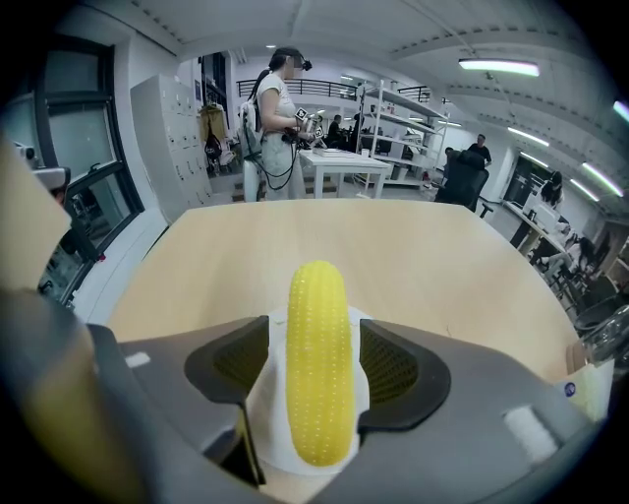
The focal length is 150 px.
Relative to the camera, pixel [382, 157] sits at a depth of 235.9 centimeters.
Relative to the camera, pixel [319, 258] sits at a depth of 21.8 centimeters.
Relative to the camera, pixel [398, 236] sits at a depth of 26.5 centimeters.
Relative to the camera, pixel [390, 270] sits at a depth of 20.1 centimeters.
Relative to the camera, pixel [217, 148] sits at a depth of 221.1 centimeters.
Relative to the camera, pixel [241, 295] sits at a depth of 16.4 centimeters.
